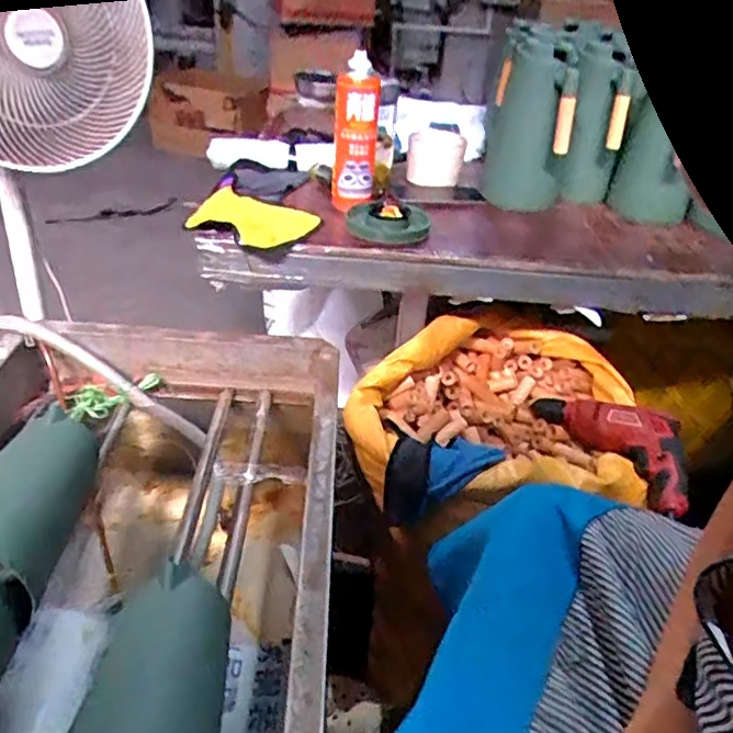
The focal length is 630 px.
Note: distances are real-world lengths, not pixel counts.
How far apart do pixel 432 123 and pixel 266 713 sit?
42.54 inches

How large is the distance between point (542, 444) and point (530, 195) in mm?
427

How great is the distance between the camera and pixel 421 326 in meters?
0.973

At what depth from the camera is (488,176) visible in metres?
1.119

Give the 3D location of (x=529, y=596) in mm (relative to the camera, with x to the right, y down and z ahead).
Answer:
(136, 192, 530)

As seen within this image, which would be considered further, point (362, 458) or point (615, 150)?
point (615, 150)

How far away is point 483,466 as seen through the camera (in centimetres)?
76.7

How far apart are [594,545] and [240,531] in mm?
449

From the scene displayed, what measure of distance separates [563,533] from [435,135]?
94.3 cm

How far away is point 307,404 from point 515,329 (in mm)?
374

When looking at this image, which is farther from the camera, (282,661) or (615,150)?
(615,150)

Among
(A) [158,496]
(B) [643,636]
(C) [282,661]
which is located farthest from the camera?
(A) [158,496]

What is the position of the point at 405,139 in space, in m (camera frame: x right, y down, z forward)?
(0.076, -0.445, 1.241)

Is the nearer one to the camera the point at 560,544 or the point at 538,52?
the point at 560,544

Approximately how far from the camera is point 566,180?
1.087 meters

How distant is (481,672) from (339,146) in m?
0.746

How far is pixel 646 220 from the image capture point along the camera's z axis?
106.6 centimetres

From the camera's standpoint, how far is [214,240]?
2.948ft

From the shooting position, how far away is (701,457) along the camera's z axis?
131.2cm

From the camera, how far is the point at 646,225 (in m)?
1.059

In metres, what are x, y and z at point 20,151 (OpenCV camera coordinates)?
(-0.598, -0.371, 1.093)

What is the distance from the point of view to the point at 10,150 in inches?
42.11

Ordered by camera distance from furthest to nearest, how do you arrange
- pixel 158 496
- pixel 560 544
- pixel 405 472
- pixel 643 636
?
pixel 158 496 > pixel 405 472 > pixel 560 544 > pixel 643 636
